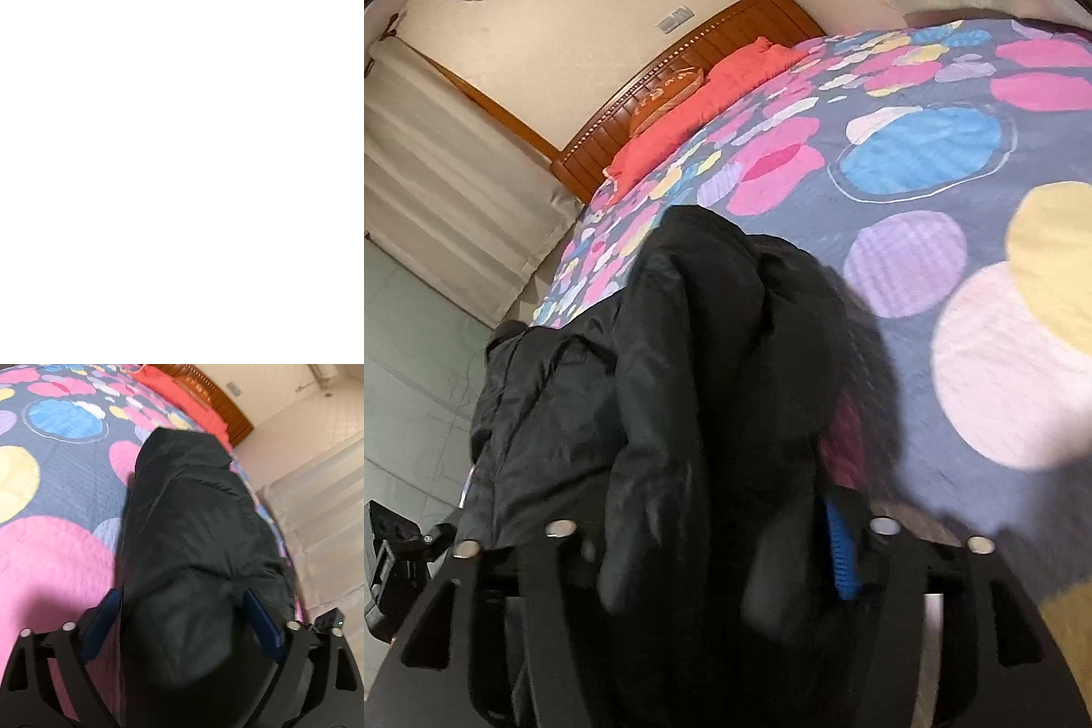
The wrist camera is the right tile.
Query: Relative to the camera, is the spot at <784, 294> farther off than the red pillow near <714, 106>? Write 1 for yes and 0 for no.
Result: 0
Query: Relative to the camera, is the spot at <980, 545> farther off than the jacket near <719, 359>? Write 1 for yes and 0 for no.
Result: 0
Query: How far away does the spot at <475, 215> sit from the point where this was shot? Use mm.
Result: Approximately 1490 mm.
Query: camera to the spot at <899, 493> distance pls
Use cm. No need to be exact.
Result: It's roughly 11 cm from the lens.
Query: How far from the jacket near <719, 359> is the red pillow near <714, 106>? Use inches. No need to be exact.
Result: approx 46 in
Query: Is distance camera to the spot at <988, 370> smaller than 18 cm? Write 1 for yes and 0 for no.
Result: 1
